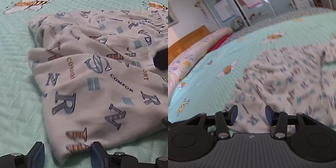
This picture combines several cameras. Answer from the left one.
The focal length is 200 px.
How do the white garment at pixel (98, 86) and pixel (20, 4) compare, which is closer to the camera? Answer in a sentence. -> In the depth comparison of the white garment at pixel (98, 86) and pixel (20, 4), the closer one is the white garment at pixel (98, 86).
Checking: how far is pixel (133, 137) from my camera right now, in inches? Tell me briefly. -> Pixel (133, 137) is at a depth of 6.6in.
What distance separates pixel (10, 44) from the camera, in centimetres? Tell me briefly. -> The distance between the lens and pixel (10, 44) is 33.2cm.
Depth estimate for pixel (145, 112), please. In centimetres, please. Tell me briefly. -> The depth of pixel (145, 112) is 16.9cm.
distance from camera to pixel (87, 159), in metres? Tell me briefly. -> The camera sees pixel (87, 159) at a depth of 0.155m.
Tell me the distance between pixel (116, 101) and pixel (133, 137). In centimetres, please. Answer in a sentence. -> The direct distance between pixel (116, 101) and pixel (133, 137) works out to 3.5cm.
